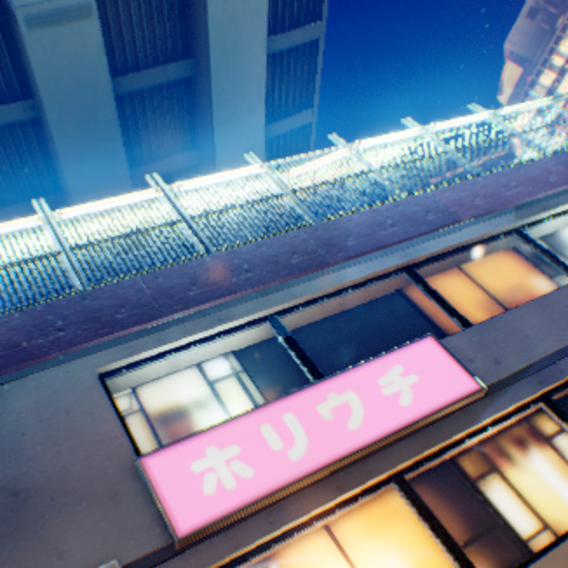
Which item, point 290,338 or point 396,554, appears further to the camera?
point 290,338

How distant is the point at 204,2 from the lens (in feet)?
57.6

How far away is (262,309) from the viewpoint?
27.7 ft

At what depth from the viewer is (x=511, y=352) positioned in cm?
848

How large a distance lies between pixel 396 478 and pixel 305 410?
1379mm

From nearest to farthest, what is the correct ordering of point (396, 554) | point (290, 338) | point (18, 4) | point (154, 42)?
point (396, 554) → point (290, 338) → point (18, 4) → point (154, 42)

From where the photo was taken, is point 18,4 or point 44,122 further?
point 44,122

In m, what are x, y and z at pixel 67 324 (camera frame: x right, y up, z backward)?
(-3.06, -0.62, -7.62)

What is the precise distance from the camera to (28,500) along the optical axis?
5.73 m

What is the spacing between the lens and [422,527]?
685 centimetres

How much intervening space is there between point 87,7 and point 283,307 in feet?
38.5

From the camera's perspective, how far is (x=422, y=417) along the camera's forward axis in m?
7.17

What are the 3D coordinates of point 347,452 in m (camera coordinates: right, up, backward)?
(0.76, -2.07, -6.62)

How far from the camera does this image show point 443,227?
10.6m

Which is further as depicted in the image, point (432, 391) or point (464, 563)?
point (432, 391)

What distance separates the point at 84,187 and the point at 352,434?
15.1 meters

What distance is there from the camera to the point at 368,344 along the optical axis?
29.9ft

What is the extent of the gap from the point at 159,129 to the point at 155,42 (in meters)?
2.97

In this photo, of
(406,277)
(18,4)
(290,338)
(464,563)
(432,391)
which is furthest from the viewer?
(18,4)

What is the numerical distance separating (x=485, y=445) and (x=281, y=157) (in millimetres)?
19448

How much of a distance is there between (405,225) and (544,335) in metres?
3.05

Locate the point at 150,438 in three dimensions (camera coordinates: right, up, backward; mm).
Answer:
(-1805, -2111, -7210)

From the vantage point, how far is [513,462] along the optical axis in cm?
776
